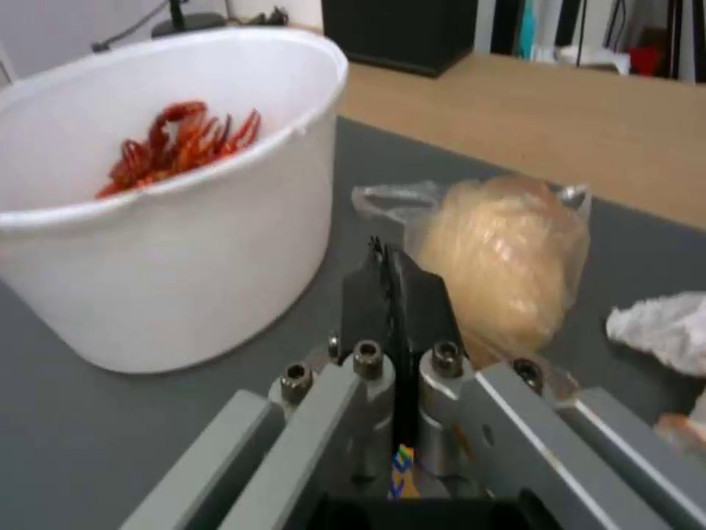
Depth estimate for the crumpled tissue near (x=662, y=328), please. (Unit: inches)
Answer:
6.6 inches, roughly.
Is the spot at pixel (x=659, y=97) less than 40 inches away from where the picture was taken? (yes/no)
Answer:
Yes.
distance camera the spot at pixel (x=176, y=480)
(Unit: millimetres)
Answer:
62 millimetres from the camera.
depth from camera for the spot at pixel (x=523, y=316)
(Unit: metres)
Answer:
About 0.167 metres from the camera.
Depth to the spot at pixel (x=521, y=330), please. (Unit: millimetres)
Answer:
It's roughly 169 millimetres from the lens.
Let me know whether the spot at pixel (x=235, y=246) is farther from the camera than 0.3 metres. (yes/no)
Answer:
No.
